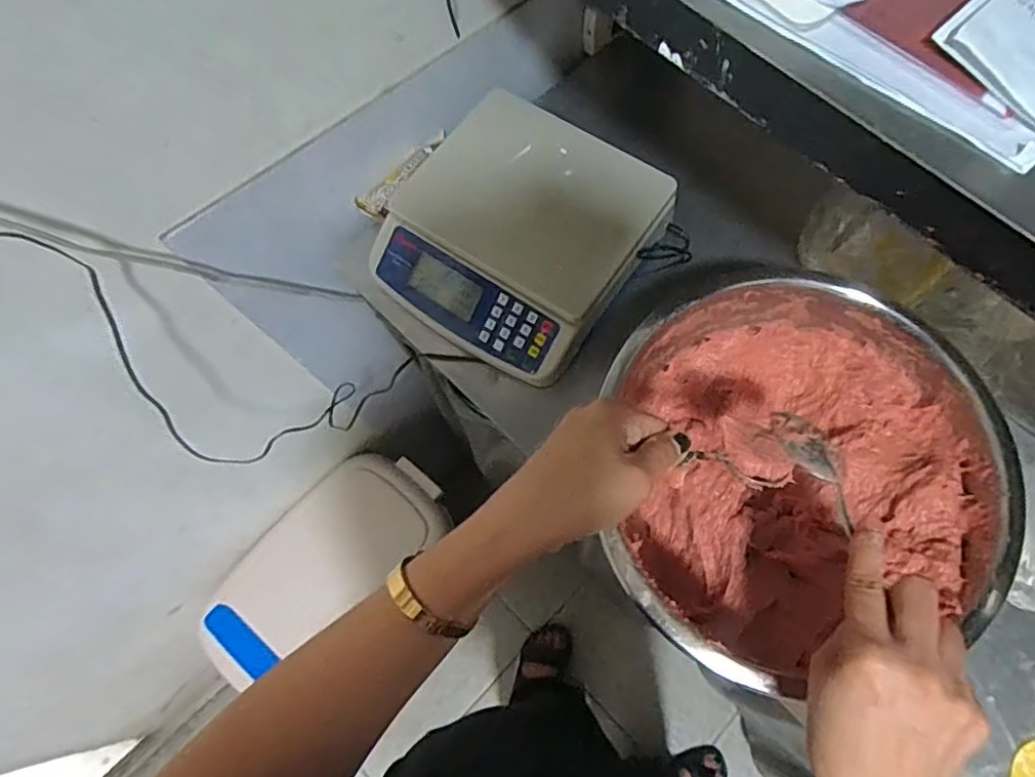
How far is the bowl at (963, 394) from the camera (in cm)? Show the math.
Edge pixels: (795, 271), (795, 715)
Real span ~ 34.3 cm
Apparent span = 715 - 271 = 444 px
Focal length ~ 580 px
Depth = focal length * real span / apparent span = 580 * 34.3 / 444 = 44.8 cm
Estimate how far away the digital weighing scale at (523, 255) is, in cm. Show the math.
Edge pixels: (592, 134), (441, 338)
Real span ~ 23.6 cm
Apparent span = sqrt((592 - 441)**2 + (338 - 134)**2) = 254 px
Depth = focal length * real span / apparent span = 580 * 23.6 / 254 = 53.9 cm
